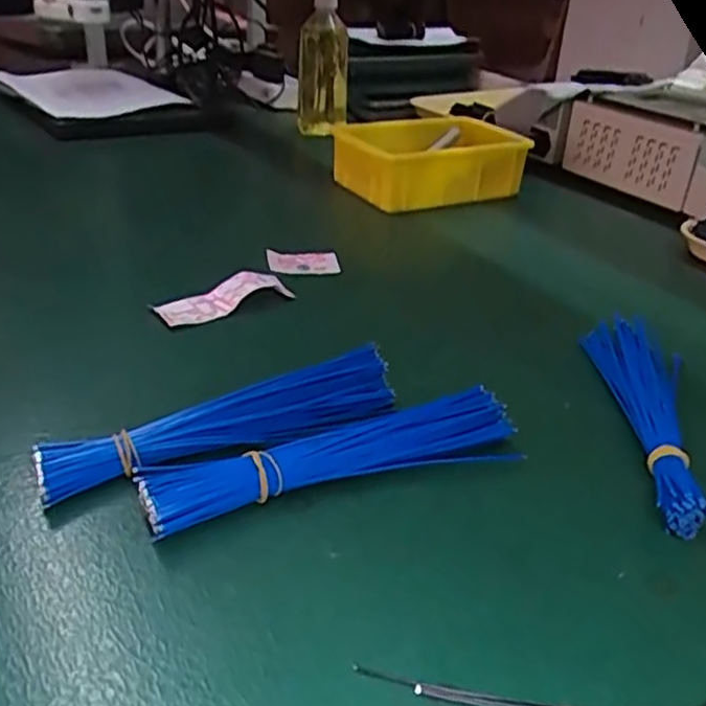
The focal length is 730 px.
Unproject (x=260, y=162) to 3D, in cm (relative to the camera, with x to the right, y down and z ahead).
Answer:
(-14.9, -30.8, 118.6)

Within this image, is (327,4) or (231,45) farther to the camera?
(231,45)

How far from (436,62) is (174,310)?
111.7 centimetres

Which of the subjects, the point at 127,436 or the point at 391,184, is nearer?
the point at 127,436

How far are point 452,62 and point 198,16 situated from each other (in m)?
0.62

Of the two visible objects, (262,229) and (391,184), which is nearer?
(391,184)

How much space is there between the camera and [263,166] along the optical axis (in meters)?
1.19

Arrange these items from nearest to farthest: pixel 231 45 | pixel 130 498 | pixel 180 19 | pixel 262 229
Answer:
pixel 130 498 → pixel 180 19 → pixel 231 45 → pixel 262 229

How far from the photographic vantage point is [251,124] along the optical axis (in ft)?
3.55

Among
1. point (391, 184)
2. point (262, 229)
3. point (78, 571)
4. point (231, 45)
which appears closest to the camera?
point (78, 571)

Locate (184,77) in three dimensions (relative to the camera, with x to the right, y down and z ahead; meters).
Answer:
(-0.264, -0.432, 1.149)

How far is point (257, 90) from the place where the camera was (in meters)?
1.17

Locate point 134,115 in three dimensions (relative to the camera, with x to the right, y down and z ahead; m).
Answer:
(-0.295, -0.320, 0.988)

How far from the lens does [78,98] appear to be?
110.0 cm

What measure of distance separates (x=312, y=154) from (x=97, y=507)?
809mm

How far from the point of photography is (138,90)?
1.09 metres

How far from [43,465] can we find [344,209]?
1.804ft

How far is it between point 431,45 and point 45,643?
1.34 m

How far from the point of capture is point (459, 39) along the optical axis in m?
1.44

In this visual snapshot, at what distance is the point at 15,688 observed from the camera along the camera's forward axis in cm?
27.4

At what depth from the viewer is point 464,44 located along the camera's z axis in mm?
1480

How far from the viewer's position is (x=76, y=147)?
0.96 metres
